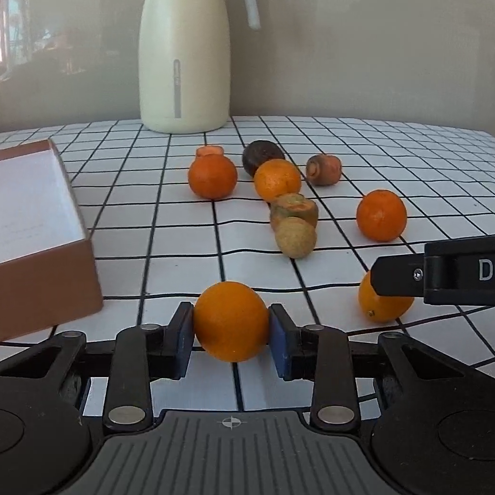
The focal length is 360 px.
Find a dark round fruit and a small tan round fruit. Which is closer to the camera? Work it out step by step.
Dark round fruit: at (259, 151), depth ≈ 33.4 cm
Small tan round fruit: at (294, 235), depth ≈ 21.9 cm
Compare the depths: 21.9 < 33.4
Answer: small tan round fruit
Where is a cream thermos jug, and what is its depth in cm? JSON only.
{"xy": [185, 24], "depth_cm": 40.3}
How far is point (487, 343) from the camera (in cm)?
15.5
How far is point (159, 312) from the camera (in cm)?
18.4
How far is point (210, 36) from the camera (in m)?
0.423
